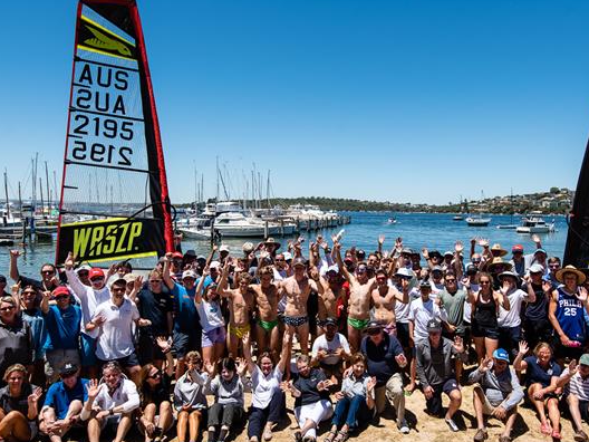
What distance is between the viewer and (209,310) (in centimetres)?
687

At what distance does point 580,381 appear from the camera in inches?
219

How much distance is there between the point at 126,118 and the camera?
9240mm

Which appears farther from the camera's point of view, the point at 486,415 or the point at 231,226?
the point at 231,226

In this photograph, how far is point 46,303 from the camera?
5979mm

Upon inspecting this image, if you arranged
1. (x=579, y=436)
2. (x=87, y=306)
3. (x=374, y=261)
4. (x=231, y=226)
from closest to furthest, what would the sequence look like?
1. (x=579, y=436)
2. (x=87, y=306)
3. (x=374, y=261)
4. (x=231, y=226)

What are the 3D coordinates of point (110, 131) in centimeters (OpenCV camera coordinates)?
(-367, -179, 910)

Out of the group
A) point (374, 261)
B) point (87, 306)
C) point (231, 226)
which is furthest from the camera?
point (231, 226)

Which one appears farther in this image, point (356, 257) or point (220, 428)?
point (356, 257)

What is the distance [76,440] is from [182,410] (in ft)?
4.74

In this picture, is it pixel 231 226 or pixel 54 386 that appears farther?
pixel 231 226

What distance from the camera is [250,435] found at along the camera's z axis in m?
5.52

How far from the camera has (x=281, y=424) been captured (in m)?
6.07

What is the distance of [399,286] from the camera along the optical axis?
7395 millimetres

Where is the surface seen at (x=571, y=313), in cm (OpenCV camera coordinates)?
(421, 140, 612)

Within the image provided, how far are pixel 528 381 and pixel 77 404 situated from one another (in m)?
6.26

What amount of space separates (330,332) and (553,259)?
5.12 metres

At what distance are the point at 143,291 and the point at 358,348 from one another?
3613 millimetres

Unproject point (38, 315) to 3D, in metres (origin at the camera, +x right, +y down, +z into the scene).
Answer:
(-3.42, 1.28, 6.05)

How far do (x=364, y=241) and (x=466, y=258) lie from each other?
23385 mm

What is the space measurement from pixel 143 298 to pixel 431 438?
466 cm

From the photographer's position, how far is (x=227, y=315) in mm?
7771

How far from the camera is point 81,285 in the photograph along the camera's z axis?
6695 mm
